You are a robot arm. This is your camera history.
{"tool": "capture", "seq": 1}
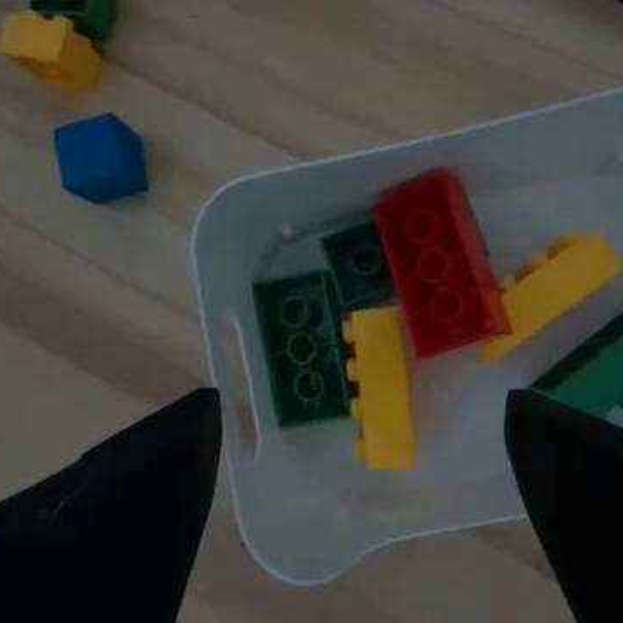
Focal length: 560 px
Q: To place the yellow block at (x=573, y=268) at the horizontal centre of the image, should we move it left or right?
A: left
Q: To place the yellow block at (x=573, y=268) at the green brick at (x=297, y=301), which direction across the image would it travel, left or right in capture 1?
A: left
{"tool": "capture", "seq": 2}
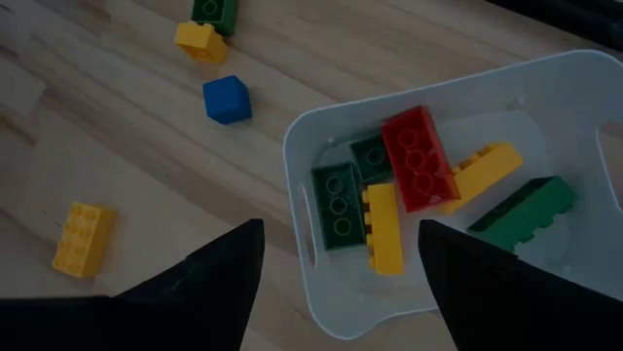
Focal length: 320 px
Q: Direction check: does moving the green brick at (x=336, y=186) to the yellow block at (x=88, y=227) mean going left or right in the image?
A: left
